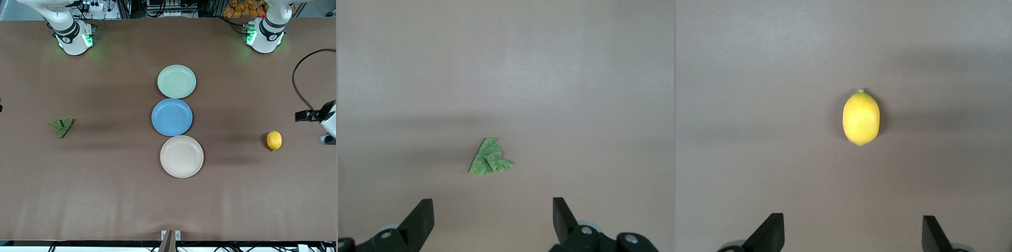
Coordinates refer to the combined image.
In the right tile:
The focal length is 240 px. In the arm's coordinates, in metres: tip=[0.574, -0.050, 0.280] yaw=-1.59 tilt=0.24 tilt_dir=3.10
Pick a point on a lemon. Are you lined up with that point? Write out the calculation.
Lemon: at (861, 118)
Where the gripper would land: (862, 130)
Offset right in the image ~ 0.000 m
Offset up in the image ~ 0.020 m
Image right, in the arm's axes = (cos(yaw), sin(yaw)) = (cos(-1.59), sin(-1.59)) = (-0.019, -1.000)
Image up, in the arm's axes = (-sin(yaw), cos(yaw)) = (1.000, -0.019)
Move = offset right * image right + offset up * image up = 0.000 * (-0.019, -1.000) + 0.020 * (1.000, -0.019) = (0.020, 0.000) m
Goal = tip + move = (0.574, -0.050) + (0.020, 0.000) = (0.594, -0.050) m
Length of the move = sqrt(0.020**2 + 0.000**2) = 0.02000 m
Lined up (within 0.02 m)? 0.02000 >= 0.02, so no
